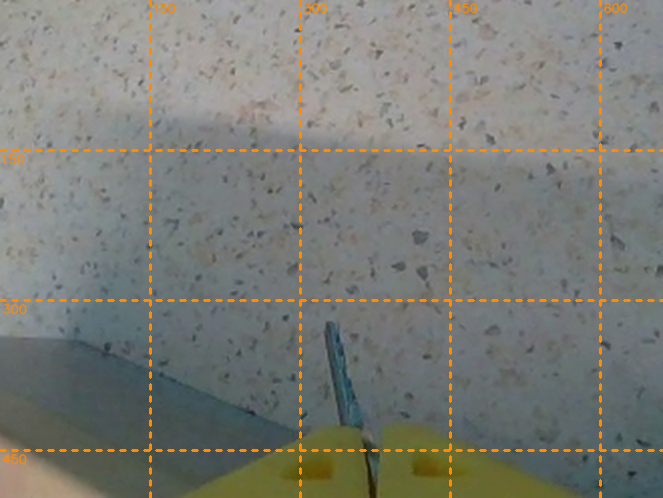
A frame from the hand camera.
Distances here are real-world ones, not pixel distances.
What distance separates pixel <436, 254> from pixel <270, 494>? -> I'd say 12.2 cm.
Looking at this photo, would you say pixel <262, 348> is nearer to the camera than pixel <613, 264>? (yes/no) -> no
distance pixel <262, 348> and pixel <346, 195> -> Roughly 4.7 cm.
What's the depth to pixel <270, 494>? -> Maybe 7.7 cm.
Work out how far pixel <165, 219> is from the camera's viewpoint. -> 24.3 cm, roughly.
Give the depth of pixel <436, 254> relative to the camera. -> Its depth is about 19.2 cm.
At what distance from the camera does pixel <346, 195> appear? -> Maybe 20.9 cm.
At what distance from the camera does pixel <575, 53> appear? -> About 18.0 cm.
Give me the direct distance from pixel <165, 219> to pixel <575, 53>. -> Close to 13.0 cm.
